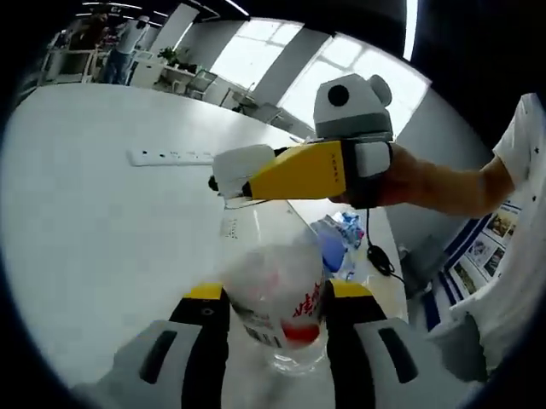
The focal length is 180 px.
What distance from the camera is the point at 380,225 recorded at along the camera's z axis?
2.709ft

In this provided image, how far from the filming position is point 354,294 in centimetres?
8.4

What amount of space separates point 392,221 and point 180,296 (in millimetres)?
2374

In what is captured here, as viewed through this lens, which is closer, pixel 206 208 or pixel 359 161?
pixel 359 161

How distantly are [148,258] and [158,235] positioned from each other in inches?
1.25

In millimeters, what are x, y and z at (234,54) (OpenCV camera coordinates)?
(-961, -3279, 2855)

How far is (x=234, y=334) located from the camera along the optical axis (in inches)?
5.00

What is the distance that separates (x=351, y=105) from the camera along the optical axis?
13.8 centimetres

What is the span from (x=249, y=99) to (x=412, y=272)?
10.814ft

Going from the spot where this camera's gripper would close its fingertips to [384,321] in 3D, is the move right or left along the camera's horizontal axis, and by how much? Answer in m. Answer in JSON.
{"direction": "right", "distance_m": 0.049}

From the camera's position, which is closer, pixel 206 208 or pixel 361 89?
pixel 361 89

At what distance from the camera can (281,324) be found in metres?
0.080

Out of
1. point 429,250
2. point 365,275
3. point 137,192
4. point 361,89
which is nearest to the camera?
point 361,89

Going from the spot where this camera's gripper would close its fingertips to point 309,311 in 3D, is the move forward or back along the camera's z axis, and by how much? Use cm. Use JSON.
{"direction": "back", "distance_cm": 4.3}

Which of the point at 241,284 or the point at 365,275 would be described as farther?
the point at 365,275

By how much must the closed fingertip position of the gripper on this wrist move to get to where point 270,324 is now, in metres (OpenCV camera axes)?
(-0.002, 0.015, -0.043)

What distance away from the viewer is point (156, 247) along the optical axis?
147 mm

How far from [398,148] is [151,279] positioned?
0.902 ft

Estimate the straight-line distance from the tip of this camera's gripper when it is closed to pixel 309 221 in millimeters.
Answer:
275

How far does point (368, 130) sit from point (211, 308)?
6.88 inches

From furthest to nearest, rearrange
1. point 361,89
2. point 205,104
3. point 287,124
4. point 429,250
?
point 287,124 → point 429,250 → point 205,104 → point 361,89

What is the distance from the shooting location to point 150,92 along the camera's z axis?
487 mm

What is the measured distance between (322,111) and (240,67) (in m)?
3.855

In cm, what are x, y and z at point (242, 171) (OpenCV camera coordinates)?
(-1.7, -1.5, 8.4)

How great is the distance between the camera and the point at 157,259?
139 mm

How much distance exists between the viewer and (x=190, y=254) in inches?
6.63

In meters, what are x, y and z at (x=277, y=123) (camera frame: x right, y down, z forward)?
(-0.003, -1.070, 2.267)
